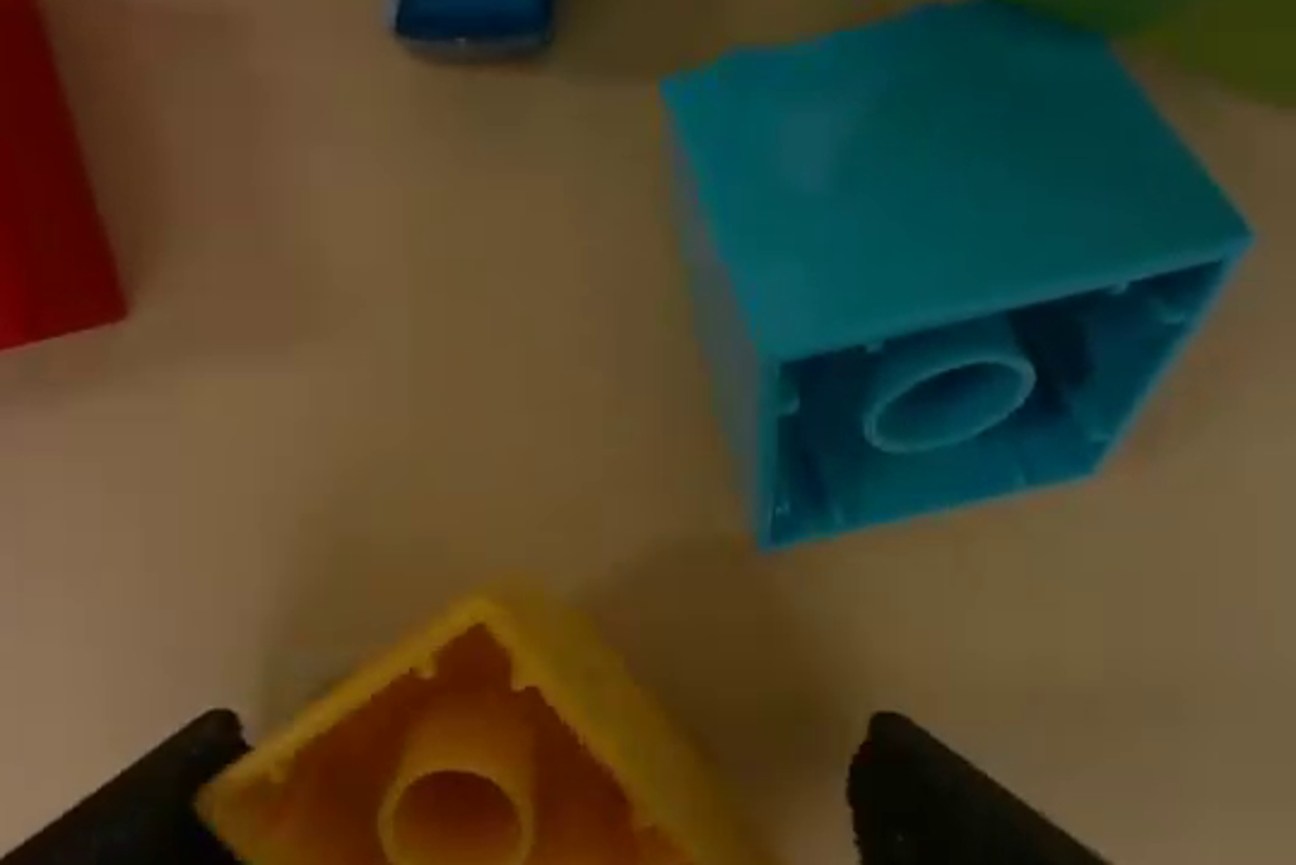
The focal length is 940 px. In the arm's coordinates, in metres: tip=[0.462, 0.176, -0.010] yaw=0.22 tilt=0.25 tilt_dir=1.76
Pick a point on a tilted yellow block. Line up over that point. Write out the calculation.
Tilted yellow block: pixel (586, 791)
Where the gripper would land: (550, 767)
Gap right in the picture ≈ 0.004 m
Gap up in the picture ≈ 0.002 m
Picture right, in the arm's axes = (cos(yaw), sin(yaw)) = (cos(0.22), sin(0.22)) = (0.976, 0.218)
Picture up, in the arm's axes = (-sin(yaw), cos(yaw)) = (-0.218, 0.976)
Move = gap right × picture right + gap up × picture up = 0.004 × (0.976, 0.218) + 0.002 × (-0.218, 0.976) = (0.003, 0.003) m
Target = tip + move = (0.462, 0.176) + (0.003, 0.003) = (0.465, 0.179) m
Length of the move = √(0.003² + 0.003²) = 0.004 m
Lined up before moving (within 0.02 m)? 0.004 < 0.02, so yes
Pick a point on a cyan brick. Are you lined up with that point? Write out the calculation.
Cyan brick: pixel (938, 177)
Where the gripper would land: (550, 767)
Gap right in the picture ≈ 0.028 m
Gap up in the picture ≈ 0.057 m
Picture right, in the arm's axes = (cos(yaw), sin(yaw)) = (cos(0.22), sin(0.22)) = (0.976, 0.218)
Picture up, in the arm's axes = (-sin(yaw), cos(yaw)) = (-0.218, 0.976)
Move = gap right × picture right + gap up × picture up = 0.028 × (0.976, 0.218) + 0.057 × (-0.218, 0.976) = (0.015, 0.062) m
Target = tip + move = (0.462, 0.176) + (0.015, 0.062) = (0.477, 0.238) m
Length of the move = √(0.015² + 0.062²) = 0.064 m
Lined up (within 0.02 m)? 0.064 ≥ 0.02, so no
